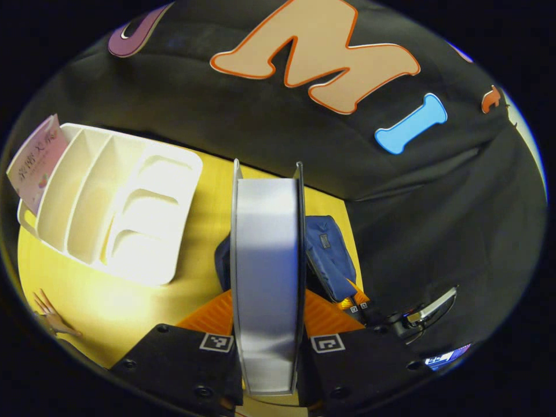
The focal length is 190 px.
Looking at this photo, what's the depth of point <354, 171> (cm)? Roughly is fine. Approximately 61 cm.
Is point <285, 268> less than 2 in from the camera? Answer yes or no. No.
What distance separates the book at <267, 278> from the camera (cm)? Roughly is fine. 9 cm.
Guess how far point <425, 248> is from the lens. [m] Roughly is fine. It's roughly 0.54 m from the lens.
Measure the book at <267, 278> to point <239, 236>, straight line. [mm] Close to 30 mm.
